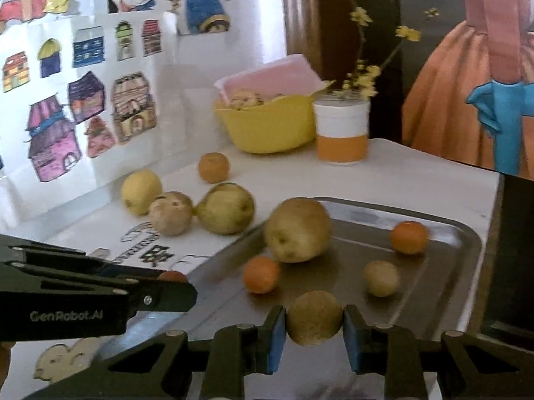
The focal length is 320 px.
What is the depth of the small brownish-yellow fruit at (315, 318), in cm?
14.2
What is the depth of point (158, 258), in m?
0.295
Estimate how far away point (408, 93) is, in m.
0.691
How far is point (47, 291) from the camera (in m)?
0.085
